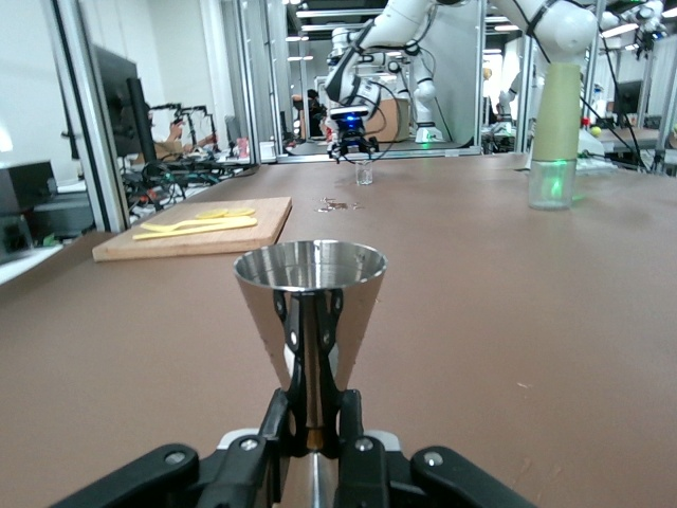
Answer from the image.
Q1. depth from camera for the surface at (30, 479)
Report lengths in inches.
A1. approximately 7.7in

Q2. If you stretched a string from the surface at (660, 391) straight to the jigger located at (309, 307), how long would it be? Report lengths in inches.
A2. approximately 9.3in

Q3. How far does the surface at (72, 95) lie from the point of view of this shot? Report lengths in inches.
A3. approximately 23.4in

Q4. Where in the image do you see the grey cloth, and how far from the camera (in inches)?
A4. The camera can't see the grey cloth from here.

